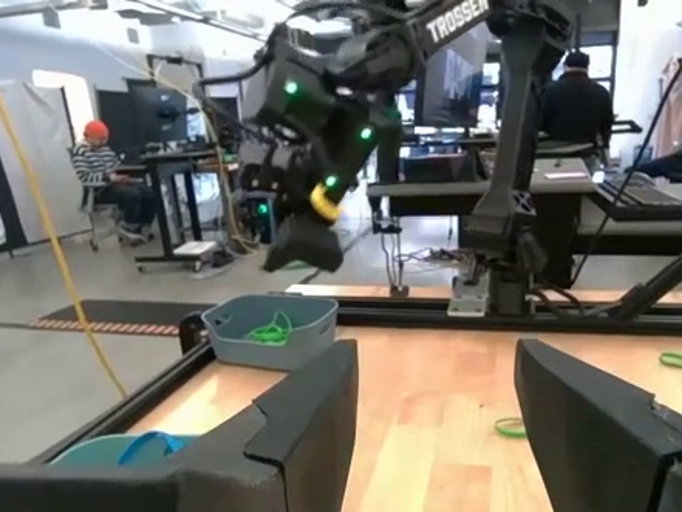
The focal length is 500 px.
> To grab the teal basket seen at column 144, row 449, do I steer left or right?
left
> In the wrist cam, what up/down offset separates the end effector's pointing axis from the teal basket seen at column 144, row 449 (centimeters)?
down 17.8 cm
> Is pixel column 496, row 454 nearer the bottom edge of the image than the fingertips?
yes
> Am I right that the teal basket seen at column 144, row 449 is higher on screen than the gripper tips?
no
